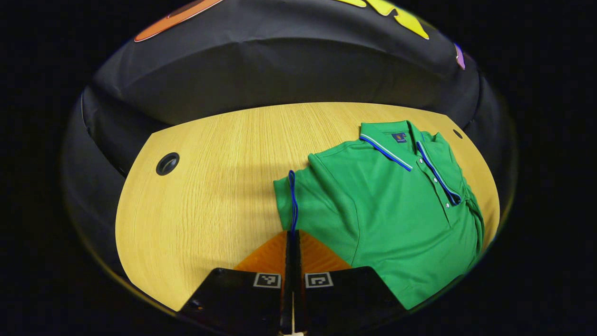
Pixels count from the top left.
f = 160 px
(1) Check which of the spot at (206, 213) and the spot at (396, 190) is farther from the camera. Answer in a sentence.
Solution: Of the pair the spot at (206, 213) and the spot at (396, 190), the one farther out is the spot at (396, 190).
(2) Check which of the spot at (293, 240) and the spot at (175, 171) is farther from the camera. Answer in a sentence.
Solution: Of the pair the spot at (293, 240) and the spot at (175, 171), the one farther out is the spot at (175, 171).
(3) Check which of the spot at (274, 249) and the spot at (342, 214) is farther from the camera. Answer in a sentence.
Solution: Of the pair the spot at (274, 249) and the spot at (342, 214), the one farther out is the spot at (342, 214).
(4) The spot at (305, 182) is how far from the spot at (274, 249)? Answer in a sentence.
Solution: The distance separating the spot at (274, 249) and the spot at (305, 182) is roughly 3.6 inches.
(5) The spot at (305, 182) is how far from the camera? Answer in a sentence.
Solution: The camera sees the spot at (305, 182) at a depth of 6.9 inches.
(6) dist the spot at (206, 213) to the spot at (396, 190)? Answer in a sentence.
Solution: The direct distance between the spot at (206, 213) and the spot at (396, 190) works out to 9.1 inches.
